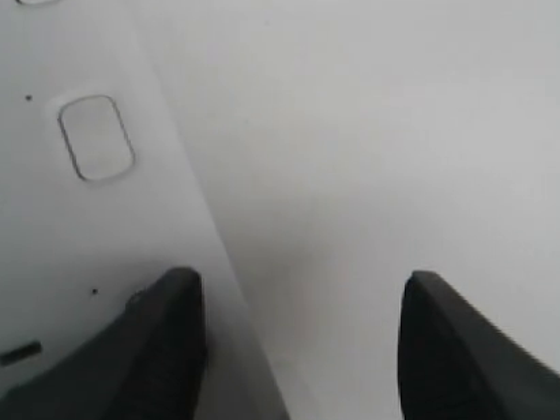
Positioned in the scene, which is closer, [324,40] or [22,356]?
[22,356]

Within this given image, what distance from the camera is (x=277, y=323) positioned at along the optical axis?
16.2cm

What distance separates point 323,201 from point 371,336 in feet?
0.114

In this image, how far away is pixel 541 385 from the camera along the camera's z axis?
0.081m

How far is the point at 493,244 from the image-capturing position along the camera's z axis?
172 mm

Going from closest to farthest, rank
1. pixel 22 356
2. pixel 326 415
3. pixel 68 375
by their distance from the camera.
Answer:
pixel 68 375 < pixel 22 356 < pixel 326 415

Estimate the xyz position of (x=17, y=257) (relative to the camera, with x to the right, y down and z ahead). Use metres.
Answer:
(-0.047, 0.008, 0.123)

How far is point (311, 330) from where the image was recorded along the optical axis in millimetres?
163

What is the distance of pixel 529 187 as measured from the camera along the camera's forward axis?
0.176 metres

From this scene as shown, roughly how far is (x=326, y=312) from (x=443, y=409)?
7.0cm

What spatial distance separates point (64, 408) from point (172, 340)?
2.5cm

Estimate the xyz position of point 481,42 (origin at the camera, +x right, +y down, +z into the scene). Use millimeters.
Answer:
(56, -46, 182)

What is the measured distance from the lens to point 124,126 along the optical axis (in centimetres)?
13.2

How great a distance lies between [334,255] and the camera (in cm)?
16.7

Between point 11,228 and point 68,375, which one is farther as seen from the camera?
point 11,228

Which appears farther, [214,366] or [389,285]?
[389,285]

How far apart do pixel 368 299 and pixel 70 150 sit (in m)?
0.079

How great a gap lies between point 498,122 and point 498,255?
0.036 m

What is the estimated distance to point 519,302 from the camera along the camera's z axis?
0.170 m

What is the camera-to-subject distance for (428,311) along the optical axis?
0.101 m

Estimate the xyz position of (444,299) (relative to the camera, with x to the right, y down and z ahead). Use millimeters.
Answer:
(26, 14, 105)

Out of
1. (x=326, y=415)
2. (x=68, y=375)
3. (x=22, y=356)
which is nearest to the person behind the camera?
(x=68, y=375)
